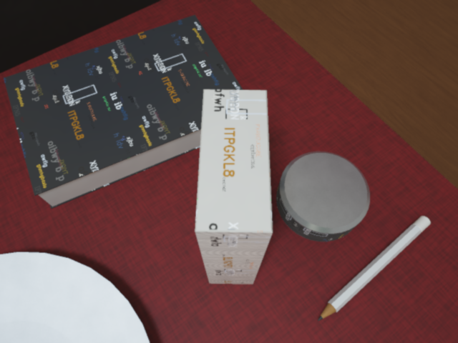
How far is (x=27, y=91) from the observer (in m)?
0.383

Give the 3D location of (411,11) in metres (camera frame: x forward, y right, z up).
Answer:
(1.422, 0.730, 0.641)

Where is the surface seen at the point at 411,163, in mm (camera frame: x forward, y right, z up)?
(384, 198, 8)

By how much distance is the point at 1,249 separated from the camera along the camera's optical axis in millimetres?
341

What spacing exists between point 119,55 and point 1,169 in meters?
0.178

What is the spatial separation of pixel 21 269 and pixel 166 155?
16.9 cm

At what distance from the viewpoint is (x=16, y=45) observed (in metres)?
0.591

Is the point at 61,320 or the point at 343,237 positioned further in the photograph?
the point at 343,237

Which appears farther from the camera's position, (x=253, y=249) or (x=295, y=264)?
(x=295, y=264)

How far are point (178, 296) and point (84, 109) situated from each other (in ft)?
0.701

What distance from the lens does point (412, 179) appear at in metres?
0.375

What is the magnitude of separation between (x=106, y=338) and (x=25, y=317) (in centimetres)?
7.8

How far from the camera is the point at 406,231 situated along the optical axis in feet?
1.120

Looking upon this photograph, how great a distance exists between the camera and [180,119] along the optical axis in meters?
0.366

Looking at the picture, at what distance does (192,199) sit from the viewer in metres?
0.365

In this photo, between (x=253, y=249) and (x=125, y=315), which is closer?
(x=253, y=249)

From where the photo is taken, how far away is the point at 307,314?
0.315 metres

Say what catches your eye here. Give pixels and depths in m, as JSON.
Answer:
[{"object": "pencil", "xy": [375, 266], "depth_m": 0.324}, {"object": "can", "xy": [322, 196], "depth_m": 0.328}]
